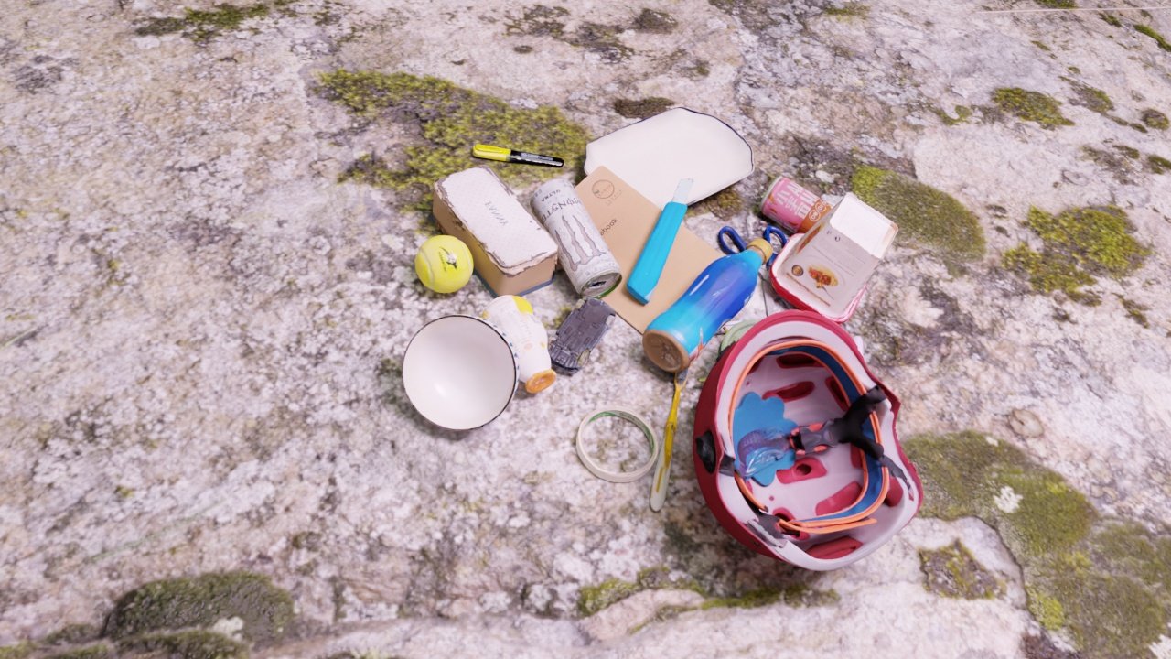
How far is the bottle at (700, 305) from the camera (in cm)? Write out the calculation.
Edge pixels: (766, 240), (653, 362)
Actual size ≈ 19.3 cm
Size in pixels = √((766 - 653)² + (362 - 240)²) = 166 px
Focal length ≈ 840 px
Depth = focal length × actual size / size in pixels = 840 × 19.3 / 166 = 97.7 cm
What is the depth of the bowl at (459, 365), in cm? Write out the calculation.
Edge pixels: (402, 372), (517, 373)
Actual size ≈ 11.7 cm
Size in pixels = √((517 - 402)² + (373 - 372)²) = 115 px
Depth = focal length × actual size / size in pixels = 840 × 11.7 / 115 = 85.5 cm
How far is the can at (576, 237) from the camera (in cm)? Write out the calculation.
Edge pixels: (543, 184), (606, 295)
Actual size ≈ 15.2 cm
Size in pixels = √((606 - 543)² + (295 - 184)²) = 128 px
Depth = focal length × actual size / size in pixels = 840 × 15.2 / 128 = 99.8 cm
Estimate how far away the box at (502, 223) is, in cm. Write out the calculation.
Edge pixels: (450, 174), (539, 288)
Actual size ≈ 17.2 cm
Size in pixels = √((539 - 450)² + (288 - 174)²) = 145 px
Depth = focal length × actual size / size in pixels = 840 × 17.2 / 145 = 99.6 cm
